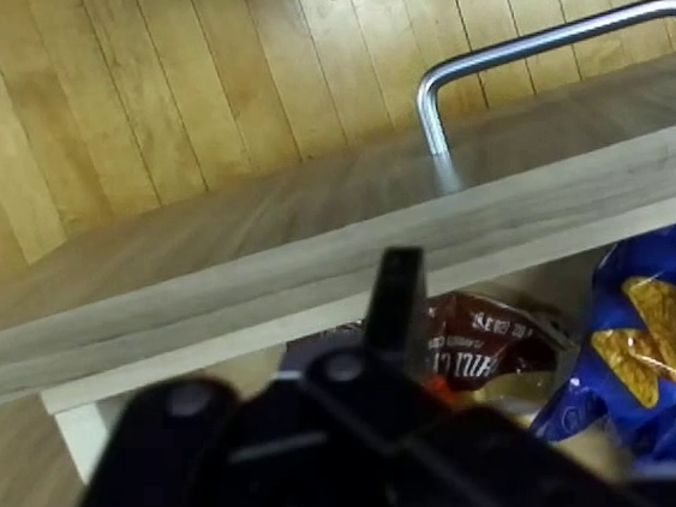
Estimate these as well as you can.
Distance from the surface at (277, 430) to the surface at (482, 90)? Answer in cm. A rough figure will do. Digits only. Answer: 90
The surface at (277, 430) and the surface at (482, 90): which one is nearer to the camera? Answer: surface at (277, 430)
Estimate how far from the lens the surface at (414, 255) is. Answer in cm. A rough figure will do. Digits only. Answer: 15
